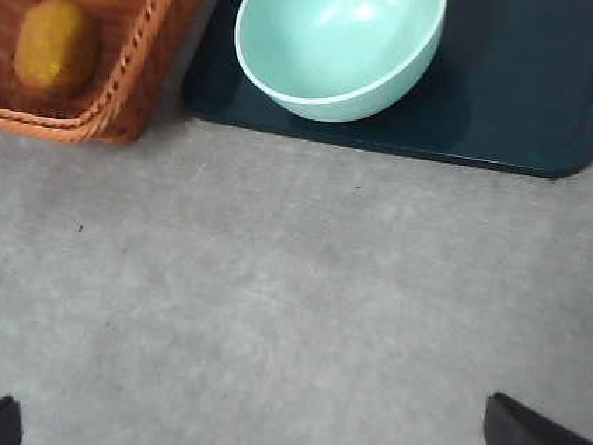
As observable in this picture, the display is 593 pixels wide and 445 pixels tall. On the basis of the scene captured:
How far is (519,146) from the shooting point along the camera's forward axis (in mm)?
352

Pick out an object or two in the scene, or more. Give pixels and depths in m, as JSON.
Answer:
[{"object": "golden fruit", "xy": [55, 47], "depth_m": 0.432}]

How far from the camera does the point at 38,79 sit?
1.438 feet

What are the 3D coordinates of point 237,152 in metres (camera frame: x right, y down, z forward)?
(-0.039, -0.046, 0.418)

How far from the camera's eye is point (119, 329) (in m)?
0.39

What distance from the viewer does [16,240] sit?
0.45 meters

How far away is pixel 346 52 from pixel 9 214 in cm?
27.2

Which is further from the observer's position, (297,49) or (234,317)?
(297,49)

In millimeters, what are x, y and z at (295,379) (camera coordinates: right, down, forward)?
(-1, 87, 344)

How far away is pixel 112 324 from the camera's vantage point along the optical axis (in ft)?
1.30

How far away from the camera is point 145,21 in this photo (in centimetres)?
40.3

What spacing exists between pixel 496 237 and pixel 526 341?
0.185 ft

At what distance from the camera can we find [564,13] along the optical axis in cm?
37.5

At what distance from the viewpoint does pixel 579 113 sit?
1.144ft

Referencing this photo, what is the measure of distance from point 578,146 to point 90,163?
31.6cm

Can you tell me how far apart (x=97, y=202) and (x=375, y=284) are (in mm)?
209

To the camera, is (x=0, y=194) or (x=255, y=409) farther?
(x=0, y=194)
